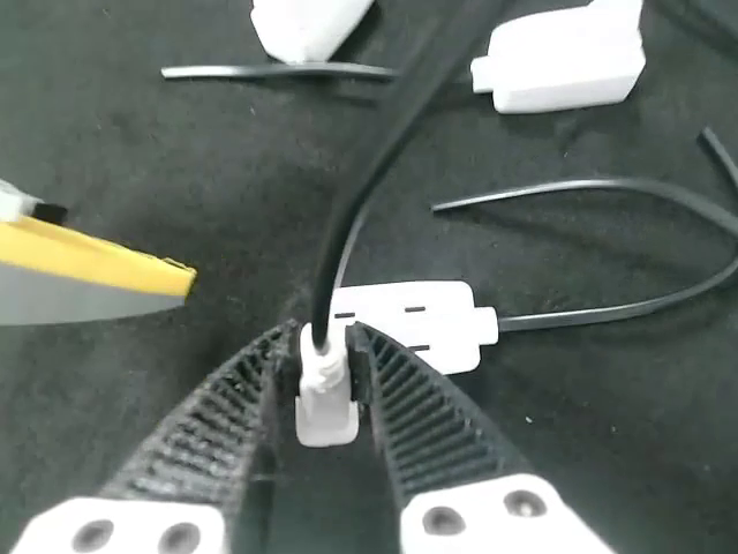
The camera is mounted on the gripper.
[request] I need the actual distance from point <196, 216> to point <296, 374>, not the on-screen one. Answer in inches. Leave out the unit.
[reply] 4
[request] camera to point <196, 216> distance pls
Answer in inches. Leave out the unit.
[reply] 8
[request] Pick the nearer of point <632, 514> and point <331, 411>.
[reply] point <331, 411>
